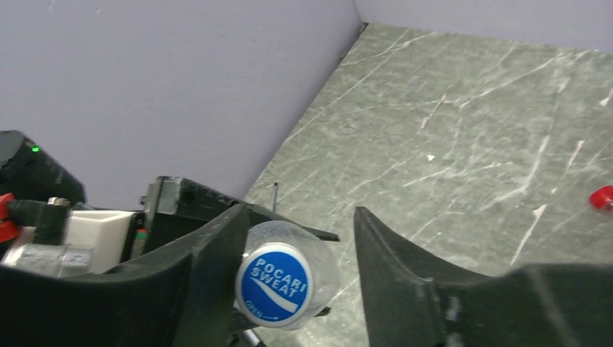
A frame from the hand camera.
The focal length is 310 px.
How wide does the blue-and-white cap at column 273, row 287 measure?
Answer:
27 millimeters
